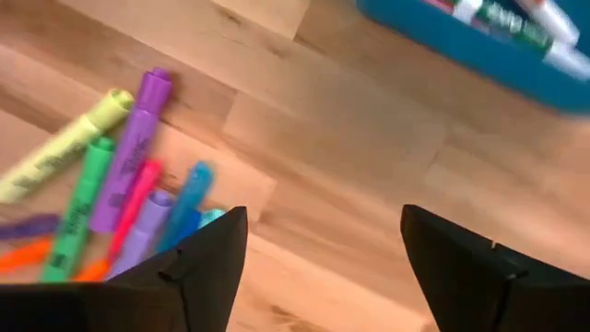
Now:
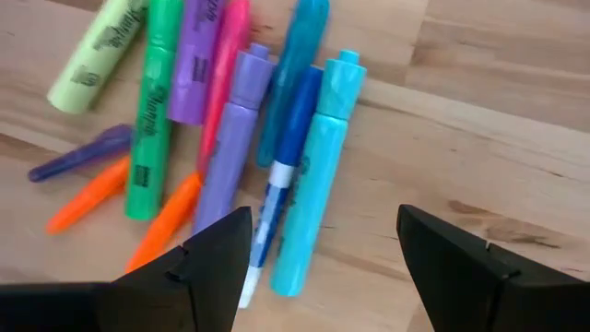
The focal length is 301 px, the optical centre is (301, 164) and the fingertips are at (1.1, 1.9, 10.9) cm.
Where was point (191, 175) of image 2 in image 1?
[99, 262]
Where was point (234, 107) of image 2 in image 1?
[137, 229]
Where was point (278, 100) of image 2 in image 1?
[169, 230]
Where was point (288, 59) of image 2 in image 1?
[182, 204]
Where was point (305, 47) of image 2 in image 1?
[195, 194]
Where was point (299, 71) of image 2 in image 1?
[185, 215]
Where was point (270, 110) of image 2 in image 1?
[163, 235]
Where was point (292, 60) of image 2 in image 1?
[184, 206]
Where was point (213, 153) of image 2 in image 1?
[118, 254]
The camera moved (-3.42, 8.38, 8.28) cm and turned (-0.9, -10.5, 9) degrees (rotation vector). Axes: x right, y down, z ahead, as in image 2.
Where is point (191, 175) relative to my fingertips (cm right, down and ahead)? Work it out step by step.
Match in image 1: (99, 262)
Lens distortion: small
With the camera's turn undone = (99, 262) rotated by (0.9, 10.5, -9) degrees = (187, 272)
Shift in y = 272 − 175 = 97 px
Pixels from centre = 272 − 164 = 108 px
Depth = (focal length × move down − pixels from centre × move ahead) ÷ shift = (301 × 8.38 − 108 × 8.28) ÷ 97 = (2522.38 − 894.24) ÷ 97 = 1628.14 ÷ 97 = 16.8 cm
Right of the camera = (x − centre x) × depth ÷ focal length = (191 − 301) × 16.8 ÷ 301 = -6.1 cm
Down from the camera = (y − centre y) × depth ÷ focal length = (175 − 164) × 16.8 ÷ 301 = 0.6 cm
From the fingertips = (right, down, depth) − fingertips = (-6.1, 0.6, 16.8) − (1.1, 1.9, 10.9) = (-7.2, -1.3, 5.9) cm
Between the fingers? no
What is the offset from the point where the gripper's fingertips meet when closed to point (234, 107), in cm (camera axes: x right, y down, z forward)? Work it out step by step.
Match in image 1: (137, 229)
Lens distortion: small
With the camera's turn undone = (137, 229) rotated by (0.9, 10.5, -9) degrees = (213, 238)
Shift in y = 238 − 107 = 131 px
Pixels from centre = 238 − 164 = 74 px
Depth = (focal length × move down − pixels from centre × move ahead) ÷ shift = (301 × 8.38 − 74 × 8.28) ÷ 131 = (2522.38 − 612.72) ÷ 131 = 1909.66 ÷ 131 = 14.6 cm
Right of the camera = (x − centre x) × depth ÷ focal length = (234 − 301) × 14.6 ÷ 301 = -3.2 cm
Down from the camera = (y − centre y) × depth ÷ focal length = (107 − 164) × 14.6 ÷ 301 = -2.8 cm
From the fingertips = (right, down, depth) − fingertips = (-3.2, -2.8, 14.6) − (1.1, 1.9, 10.9) = (-4.3, -4.7, 3.7) cm
Between the fingers? no
